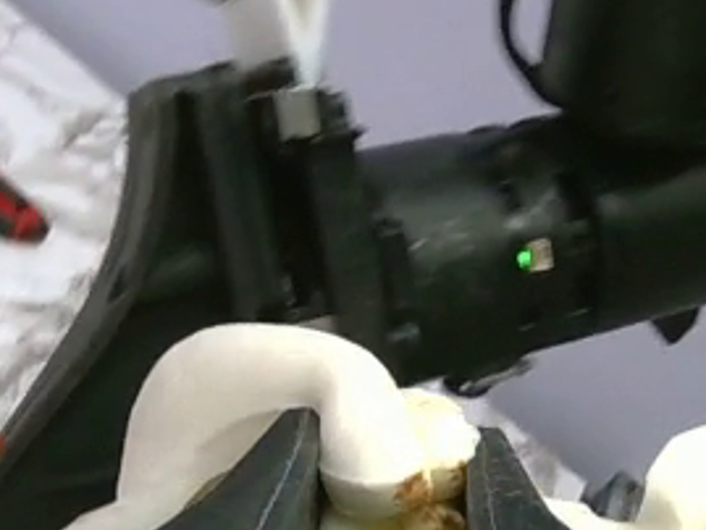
Distance, the surface at [578, 95] to the surface at [200, 93]? (Unit: cm)
Answer:
8.0cm
am i right that the surface at [578, 95] is further from camera than the surface at [360, 48]
Write 1 for yes and 0 for no.
Answer:
0
The surface at [560, 282] is less than 50cm from camera, true? Write 1 for yes and 0 for no.
Answer:
1
Estimate depth: the surface at [576, 253]. (Unit: cm)
Answer:
22.7cm
How far from the camera would you say the surface at [279, 82] is? (Unit: cm)
Answer:
20.7cm
What's the depth of the surface at [166, 226] in this frame? (Unit: cm)
Answer:
20.5cm
Give me the depth of the surface at [200, 93]. (Unit: cm)
Answer:
19.9cm
Distance from the surface at [560, 282] to the surface at [576, 253]? (Unit: cm)
Answer:
0.7cm
